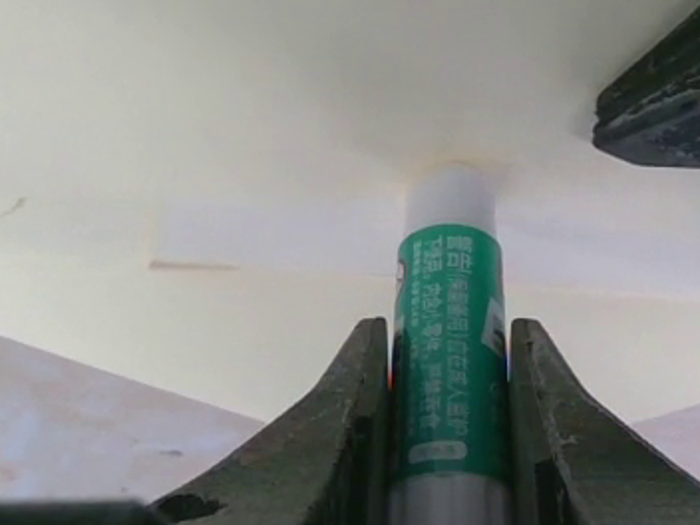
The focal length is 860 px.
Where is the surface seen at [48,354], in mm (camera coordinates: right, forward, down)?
(-68, 211, 21)

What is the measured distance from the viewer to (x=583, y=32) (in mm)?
145

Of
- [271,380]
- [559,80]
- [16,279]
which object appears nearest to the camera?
[559,80]

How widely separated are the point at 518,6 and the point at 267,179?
0.193ft

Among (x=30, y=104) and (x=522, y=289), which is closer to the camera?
(x=30, y=104)

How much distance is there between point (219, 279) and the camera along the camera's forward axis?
7.59 inches

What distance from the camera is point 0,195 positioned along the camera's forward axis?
0.169 meters

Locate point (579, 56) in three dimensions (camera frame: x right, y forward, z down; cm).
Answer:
(4.1, 14.9, -3.7)

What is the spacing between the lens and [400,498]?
0.313ft

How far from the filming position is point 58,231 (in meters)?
0.178

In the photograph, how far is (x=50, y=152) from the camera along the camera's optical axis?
0.162m

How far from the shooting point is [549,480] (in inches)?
3.24

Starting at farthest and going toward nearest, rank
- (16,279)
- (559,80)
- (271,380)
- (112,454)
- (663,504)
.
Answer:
(112,454) → (271,380) → (16,279) → (559,80) → (663,504)

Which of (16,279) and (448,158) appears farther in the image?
(16,279)

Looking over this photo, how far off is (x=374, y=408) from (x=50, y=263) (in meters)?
0.105

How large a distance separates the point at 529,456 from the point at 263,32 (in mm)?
87

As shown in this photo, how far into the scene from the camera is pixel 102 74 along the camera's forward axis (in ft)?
0.487

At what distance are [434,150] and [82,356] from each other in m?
0.100

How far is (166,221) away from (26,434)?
92mm

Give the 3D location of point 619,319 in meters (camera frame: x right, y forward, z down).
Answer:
(0.069, 0.215, 0.015)

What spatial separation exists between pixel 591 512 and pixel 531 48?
9.8cm

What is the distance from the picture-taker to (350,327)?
0.209 meters
